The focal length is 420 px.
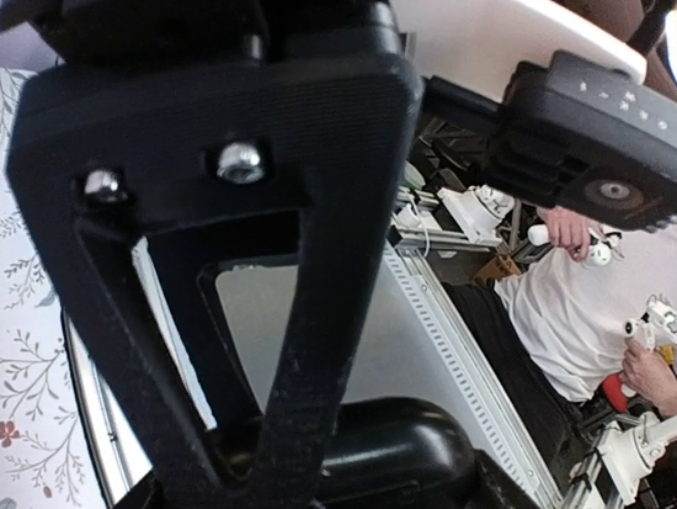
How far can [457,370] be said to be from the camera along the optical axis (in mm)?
575

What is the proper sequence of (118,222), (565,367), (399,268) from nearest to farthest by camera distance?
(118,222) < (399,268) < (565,367)

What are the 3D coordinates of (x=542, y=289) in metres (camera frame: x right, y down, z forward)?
(0.452, 0.075, 0.856)

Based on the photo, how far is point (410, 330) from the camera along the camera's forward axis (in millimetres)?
571

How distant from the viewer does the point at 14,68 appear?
437 millimetres

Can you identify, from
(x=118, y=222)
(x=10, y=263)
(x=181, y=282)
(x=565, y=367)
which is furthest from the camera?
(x=565, y=367)

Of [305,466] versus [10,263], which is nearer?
[305,466]

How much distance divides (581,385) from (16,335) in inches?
38.47

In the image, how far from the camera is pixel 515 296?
901mm

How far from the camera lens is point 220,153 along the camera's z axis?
5.0 centimetres

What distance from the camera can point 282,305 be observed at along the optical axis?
0.456 meters

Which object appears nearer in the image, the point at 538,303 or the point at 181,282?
the point at 181,282

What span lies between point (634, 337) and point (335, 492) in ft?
2.722

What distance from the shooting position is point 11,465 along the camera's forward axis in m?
0.194

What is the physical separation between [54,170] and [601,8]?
4.974 meters

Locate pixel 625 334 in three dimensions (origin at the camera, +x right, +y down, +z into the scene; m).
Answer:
(0.576, 0.156, 0.696)

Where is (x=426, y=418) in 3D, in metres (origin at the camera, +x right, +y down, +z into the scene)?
(0.017, 0.032, 0.077)

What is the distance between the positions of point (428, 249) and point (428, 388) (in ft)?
1.100

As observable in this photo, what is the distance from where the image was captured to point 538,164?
0.080 m

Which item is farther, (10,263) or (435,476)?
(10,263)

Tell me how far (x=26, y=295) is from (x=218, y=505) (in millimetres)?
317

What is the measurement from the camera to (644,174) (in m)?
0.070

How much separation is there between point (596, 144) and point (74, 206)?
0.089 meters
